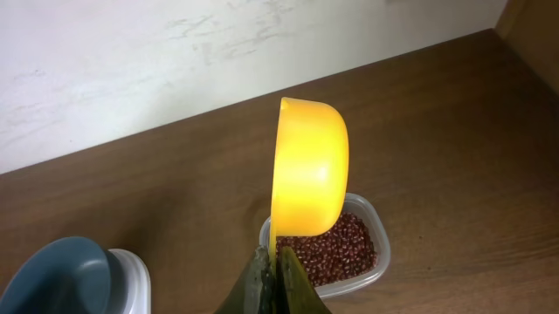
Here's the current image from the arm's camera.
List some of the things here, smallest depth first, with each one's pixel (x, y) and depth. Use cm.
red bean: [346, 251]; 37.6 cm
clear plastic container: [354, 203]; 38.6 cm
blue bowl: [67, 275]; 43.4 cm

